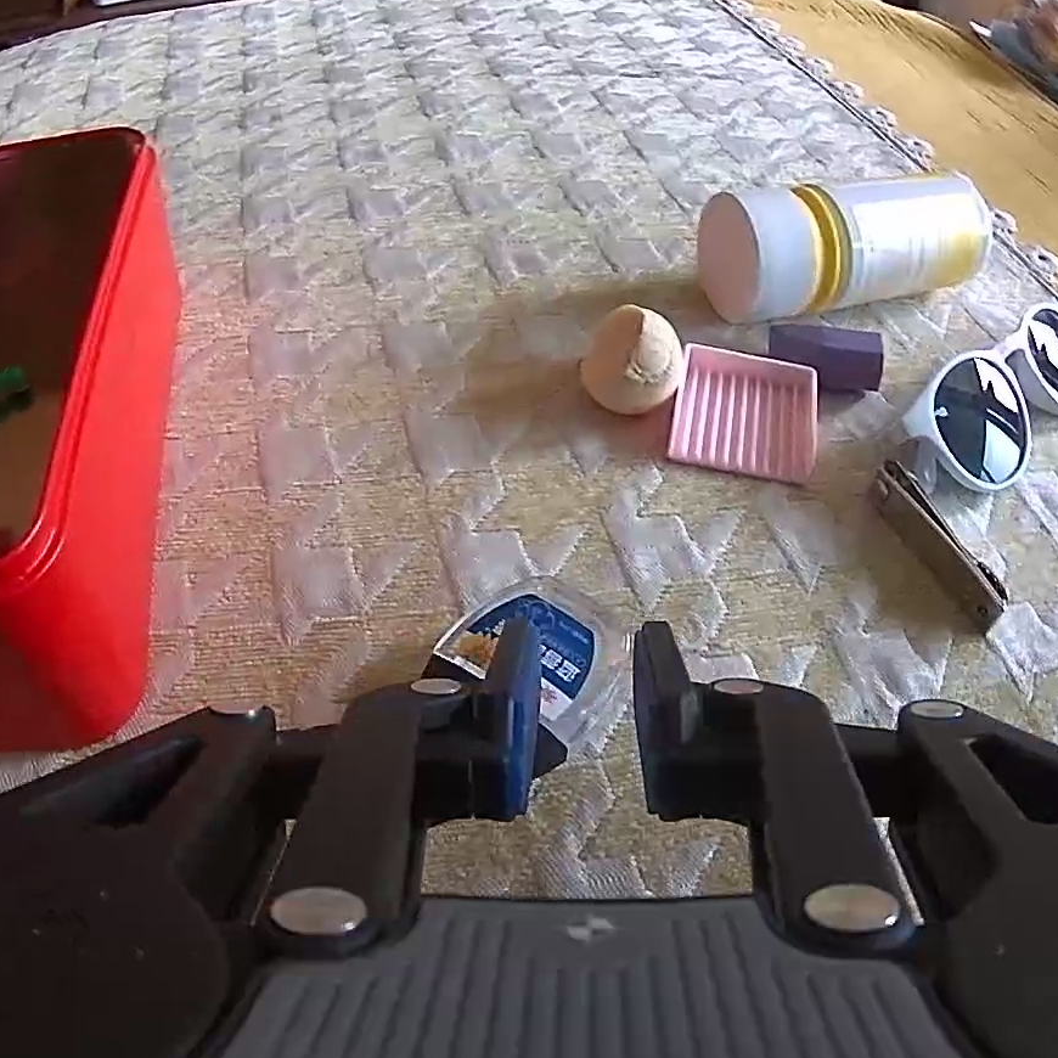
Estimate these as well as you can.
1. From this photo, how wide is the pink ridged dish? Use centimetres.
4.4 centimeters
